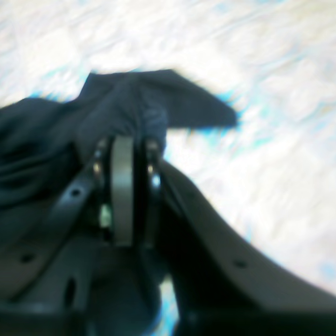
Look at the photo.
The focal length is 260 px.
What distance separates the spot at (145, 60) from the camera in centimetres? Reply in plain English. 34.4 centimetres, roughly.
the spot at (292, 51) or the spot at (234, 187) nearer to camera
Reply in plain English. The spot at (234, 187) is nearer the lens.
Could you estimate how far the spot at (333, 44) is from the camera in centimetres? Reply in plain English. About 33.0 centimetres from the camera.
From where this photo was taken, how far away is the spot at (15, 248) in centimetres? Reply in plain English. 5.8 centimetres.
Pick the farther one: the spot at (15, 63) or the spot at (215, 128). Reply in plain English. It would be the spot at (15, 63).
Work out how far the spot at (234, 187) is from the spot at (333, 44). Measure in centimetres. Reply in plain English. Roughly 22.1 centimetres in a straight line.
